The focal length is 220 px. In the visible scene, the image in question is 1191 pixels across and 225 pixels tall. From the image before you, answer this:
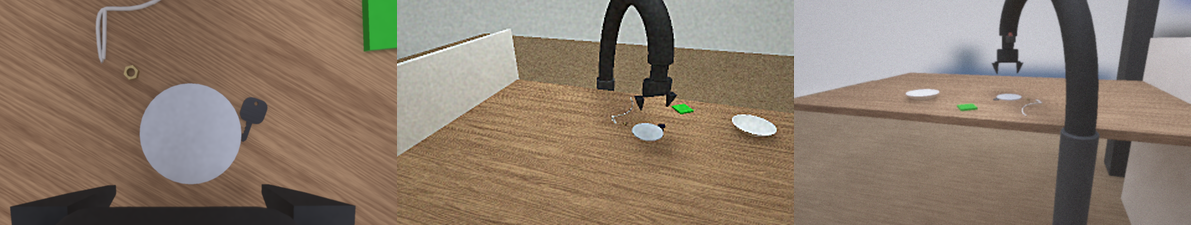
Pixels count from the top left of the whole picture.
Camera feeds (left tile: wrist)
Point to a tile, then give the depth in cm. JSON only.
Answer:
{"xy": [382, 22], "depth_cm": 20.4}

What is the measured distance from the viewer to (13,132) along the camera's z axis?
227mm

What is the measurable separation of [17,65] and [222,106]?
21.5 centimetres

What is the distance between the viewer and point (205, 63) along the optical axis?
0.218 metres

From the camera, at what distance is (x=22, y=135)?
22.8cm

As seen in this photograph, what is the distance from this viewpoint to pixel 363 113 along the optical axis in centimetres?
21.9

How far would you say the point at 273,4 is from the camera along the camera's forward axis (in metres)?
0.212

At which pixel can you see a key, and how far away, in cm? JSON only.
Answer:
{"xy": [252, 114], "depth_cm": 21.8}

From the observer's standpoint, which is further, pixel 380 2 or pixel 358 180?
pixel 358 180

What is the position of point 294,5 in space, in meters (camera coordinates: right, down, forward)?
(0.094, -0.105, 0.212)

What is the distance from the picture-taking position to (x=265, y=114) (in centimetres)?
22.1

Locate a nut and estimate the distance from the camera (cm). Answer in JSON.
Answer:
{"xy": [127, 72], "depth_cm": 21.6}

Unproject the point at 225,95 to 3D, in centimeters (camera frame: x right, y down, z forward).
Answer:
(2.7, -1.8, 22.0)

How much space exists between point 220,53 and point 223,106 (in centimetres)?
5.3

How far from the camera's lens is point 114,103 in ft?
0.732

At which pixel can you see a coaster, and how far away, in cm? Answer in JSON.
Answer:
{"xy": [190, 133], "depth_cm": 22.0}

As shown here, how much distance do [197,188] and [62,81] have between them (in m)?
0.179

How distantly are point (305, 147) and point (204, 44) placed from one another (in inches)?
5.80

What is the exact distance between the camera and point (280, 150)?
0.223 metres
